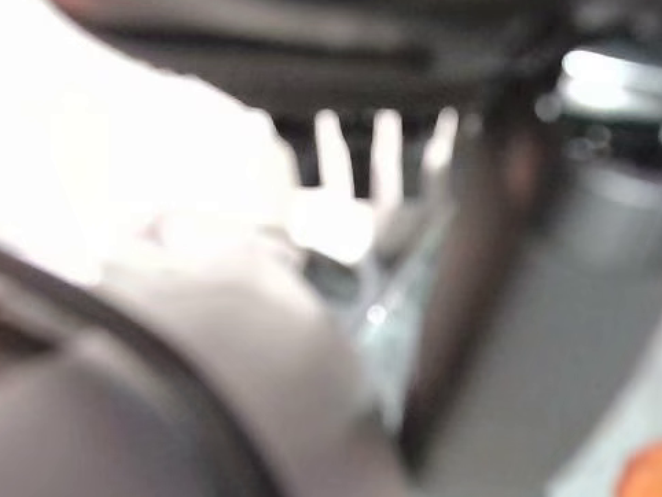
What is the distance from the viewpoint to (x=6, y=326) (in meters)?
0.133

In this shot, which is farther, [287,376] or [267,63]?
[287,376]

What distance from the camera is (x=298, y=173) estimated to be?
157 mm

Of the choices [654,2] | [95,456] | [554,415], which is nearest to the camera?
[654,2]

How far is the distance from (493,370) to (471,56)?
0.044 m

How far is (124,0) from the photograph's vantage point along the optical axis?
4.7 centimetres

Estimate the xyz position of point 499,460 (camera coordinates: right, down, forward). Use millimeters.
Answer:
(31, 39, 74)

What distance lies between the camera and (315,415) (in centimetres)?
11.2

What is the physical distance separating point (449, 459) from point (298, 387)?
52 millimetres

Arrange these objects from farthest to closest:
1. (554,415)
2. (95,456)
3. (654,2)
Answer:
(95,456) → (554,415) → (654,2)

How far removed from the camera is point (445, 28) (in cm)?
4.3

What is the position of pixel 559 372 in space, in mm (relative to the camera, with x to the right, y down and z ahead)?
(34, 19, 58)

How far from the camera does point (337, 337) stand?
149mm

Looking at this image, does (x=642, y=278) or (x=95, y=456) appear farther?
(x=95, y=456)

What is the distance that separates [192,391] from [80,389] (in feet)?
0.073

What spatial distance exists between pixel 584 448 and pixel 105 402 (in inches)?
3.78

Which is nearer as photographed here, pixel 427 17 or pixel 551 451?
pixel 427 17

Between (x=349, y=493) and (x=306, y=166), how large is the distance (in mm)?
103

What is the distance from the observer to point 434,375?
6.9 cm

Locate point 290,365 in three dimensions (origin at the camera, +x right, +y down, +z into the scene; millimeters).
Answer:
(-11, 34, 126)

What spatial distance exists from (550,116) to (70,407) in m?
0.105

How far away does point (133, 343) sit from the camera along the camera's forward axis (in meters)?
0.096

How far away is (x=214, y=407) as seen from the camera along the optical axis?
0.101m
